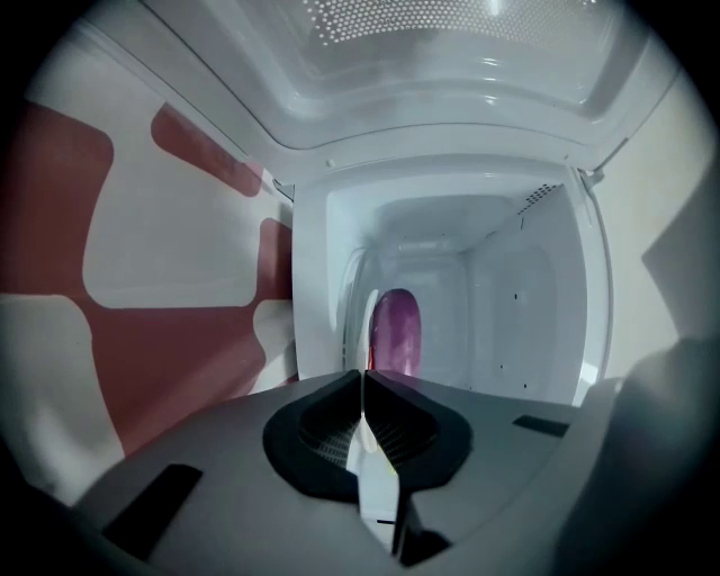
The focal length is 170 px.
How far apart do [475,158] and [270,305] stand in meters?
0.16

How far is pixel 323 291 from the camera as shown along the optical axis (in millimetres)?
107

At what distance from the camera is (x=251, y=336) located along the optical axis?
0.300ft

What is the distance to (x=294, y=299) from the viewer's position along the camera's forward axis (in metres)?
0.11

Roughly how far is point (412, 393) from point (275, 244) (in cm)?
13.3

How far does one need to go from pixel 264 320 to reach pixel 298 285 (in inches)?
1.31

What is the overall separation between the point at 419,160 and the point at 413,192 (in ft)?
0.10

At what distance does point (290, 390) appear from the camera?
7.7 centimetres

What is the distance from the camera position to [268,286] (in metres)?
0.11

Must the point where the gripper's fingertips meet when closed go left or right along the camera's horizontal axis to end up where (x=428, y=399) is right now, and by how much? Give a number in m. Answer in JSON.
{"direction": "right", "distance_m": 0.023}

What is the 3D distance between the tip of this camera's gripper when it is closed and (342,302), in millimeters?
49

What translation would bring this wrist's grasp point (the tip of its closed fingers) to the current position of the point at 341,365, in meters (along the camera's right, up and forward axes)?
(-0.021, -0.002, 0.004)

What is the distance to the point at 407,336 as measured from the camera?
0.457 ft

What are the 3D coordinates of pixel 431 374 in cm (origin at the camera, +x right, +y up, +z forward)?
(14.6, -18.0, 31.2)

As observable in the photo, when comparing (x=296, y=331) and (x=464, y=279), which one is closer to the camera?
(x=296, y=331)

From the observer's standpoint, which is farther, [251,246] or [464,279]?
[464,279]

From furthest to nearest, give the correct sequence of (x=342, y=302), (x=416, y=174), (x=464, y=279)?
(x=464, y=279), (x=342, y=302), (x=416, y=174)

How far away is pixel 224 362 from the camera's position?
70 millimetres

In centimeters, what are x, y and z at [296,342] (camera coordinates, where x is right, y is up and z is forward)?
(-4.3, -3.8, 10.7)

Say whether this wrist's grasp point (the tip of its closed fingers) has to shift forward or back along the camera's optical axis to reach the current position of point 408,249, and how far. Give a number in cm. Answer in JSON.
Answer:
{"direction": "forward", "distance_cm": 19.1}

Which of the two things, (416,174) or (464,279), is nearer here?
(416,174)

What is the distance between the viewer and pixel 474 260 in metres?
0.27

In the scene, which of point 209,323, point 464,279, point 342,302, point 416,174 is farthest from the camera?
point 464,279

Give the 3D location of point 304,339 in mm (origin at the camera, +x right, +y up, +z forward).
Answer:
(-37, -35, 107)

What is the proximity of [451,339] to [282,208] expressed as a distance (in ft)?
1.13

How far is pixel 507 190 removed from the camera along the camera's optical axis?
9.5cm

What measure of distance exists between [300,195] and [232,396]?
13.4 centimetres
